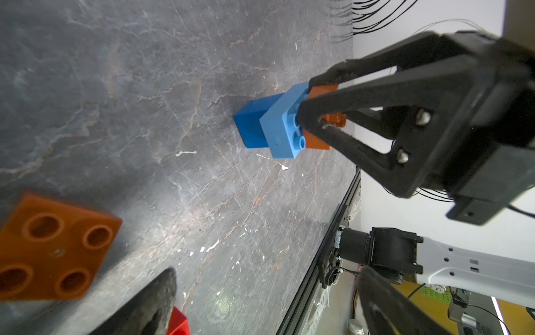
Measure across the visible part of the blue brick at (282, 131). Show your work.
Physical span ≈ 4.9 cm
Endpoints: (281, 158), (284, 93)
Span in pixels = √((284 − 281)² + (158 − 93)²) = 65 px
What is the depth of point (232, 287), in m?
0.174
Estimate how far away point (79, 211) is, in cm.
7.4
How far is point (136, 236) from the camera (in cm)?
10.8
